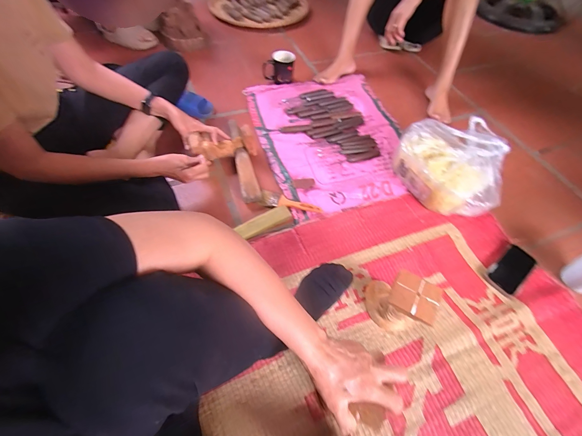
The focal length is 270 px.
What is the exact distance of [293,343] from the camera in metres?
0.341

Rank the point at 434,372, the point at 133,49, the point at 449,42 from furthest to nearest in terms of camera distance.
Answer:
1. the point at 133,49
2. the point at 449,42
3. the point at 434,372

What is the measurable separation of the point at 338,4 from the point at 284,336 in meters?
1.720

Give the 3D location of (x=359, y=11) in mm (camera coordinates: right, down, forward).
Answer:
(248, -745, 984)

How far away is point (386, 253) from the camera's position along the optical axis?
683 mm

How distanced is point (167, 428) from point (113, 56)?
4.281 ft

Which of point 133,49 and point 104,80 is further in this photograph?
point 133,49

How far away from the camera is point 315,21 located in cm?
131.3

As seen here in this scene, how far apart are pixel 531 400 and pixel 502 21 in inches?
67.97

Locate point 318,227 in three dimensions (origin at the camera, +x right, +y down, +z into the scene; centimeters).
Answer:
(7.2, 2.6, 71.6)

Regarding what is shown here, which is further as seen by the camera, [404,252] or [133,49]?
[133,49]

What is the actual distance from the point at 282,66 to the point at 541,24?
134.2 centimetres

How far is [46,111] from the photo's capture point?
0.576 metres

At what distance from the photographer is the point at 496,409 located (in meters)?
0.524

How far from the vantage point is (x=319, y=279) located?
549 mm

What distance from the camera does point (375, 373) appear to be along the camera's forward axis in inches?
14.38

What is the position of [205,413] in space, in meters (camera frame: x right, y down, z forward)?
(-0.154, 0.355, 0.494)

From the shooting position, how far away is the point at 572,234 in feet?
2.391

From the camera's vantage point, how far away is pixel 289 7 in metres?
1.392

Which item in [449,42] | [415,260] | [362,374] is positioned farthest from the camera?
[449,42]

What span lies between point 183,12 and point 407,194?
1.064 m

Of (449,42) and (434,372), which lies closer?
(434,372)

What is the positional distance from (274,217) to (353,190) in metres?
0.244
